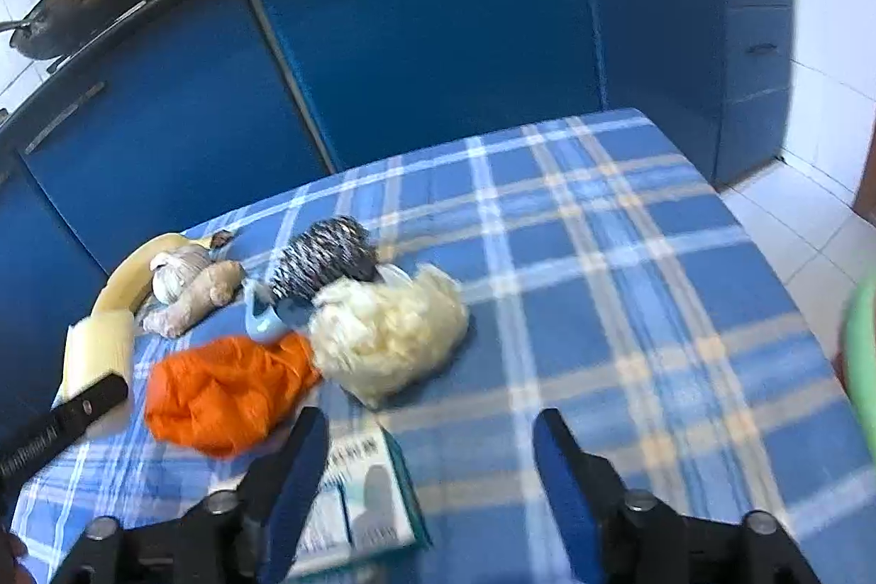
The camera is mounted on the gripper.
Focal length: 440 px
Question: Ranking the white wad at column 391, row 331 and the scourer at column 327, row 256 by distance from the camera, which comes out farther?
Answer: the scourer

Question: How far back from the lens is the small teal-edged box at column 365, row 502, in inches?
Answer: ~6 inches

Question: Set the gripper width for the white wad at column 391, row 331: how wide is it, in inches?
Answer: ~2 inches

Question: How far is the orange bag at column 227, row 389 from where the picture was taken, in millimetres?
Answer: ~175 millimetres

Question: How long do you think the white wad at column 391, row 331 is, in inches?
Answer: ~3 inches

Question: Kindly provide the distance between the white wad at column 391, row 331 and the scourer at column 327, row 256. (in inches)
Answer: ~3 inches

